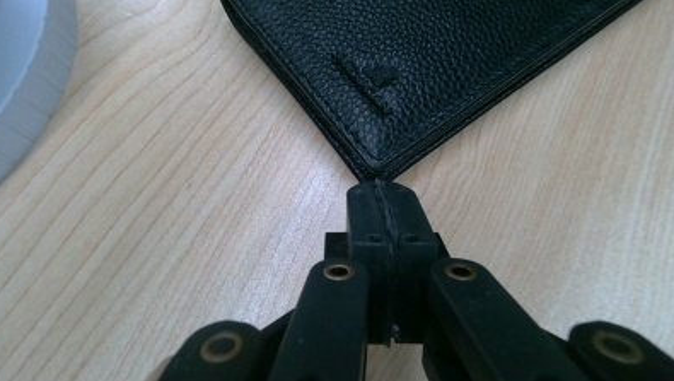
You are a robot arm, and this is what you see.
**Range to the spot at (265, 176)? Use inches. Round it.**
Looks like 5 in.

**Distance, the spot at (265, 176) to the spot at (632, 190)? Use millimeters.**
Just about 123 mm.

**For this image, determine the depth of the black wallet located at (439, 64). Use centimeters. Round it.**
About 12 cm.

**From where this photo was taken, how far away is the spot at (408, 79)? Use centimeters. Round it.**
12 cm, roughly.

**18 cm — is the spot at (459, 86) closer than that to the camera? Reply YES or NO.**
YES.

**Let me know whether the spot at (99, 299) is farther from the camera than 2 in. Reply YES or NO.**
YES.

